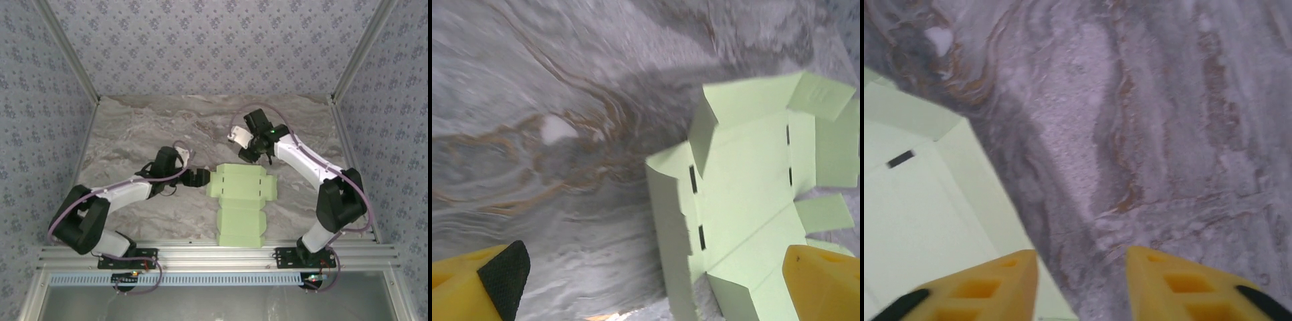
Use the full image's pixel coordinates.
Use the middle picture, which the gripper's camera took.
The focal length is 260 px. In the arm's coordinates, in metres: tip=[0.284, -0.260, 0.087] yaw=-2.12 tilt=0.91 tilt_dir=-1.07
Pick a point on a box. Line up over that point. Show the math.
Box: at (747, 180)
Where the gripper would land: (584, 253)
Offset right in the image ≈ 0.140 m
Offset up in the image ≈ 0.060 m
Image right, in the arm's axes = (cos(yaw), sin(yaw)) = (cos(-2.12), sin(-2.12)) = (-0.522, -0.853)
Image up, in the arm's axes = (-sin(yaw), cos(yaw)) = (0.853, -0.522)
Move = offset right × image right + offset up × image up = 0.140 × (-0.522, -0.853) + 0.060 × (0.853, -0.522) = (-0.022, -0.151) m
Target = tip + move = (0.284, -0.260) + (-0.022, -0.151) = (0.262, -0.411) m
Distance to move = √((-0.022)² + (-0.151)²) = 0.153 m
Lined up before the move (within 0.02 m)? 0.153 ≥ 0.02, so no
